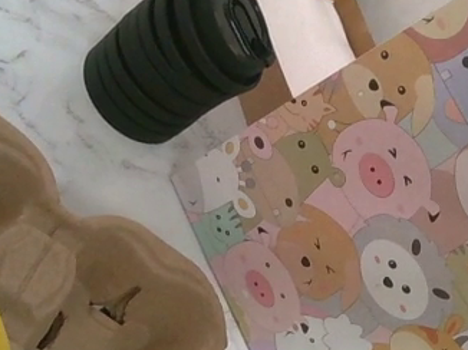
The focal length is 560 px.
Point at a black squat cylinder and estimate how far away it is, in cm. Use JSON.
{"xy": [191, 46], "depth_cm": 34.4}
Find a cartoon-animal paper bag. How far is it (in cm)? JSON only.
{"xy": [411, 233], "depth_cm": 31.8}
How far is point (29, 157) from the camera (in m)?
0.26
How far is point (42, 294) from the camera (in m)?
0.23
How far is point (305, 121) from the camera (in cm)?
34.6
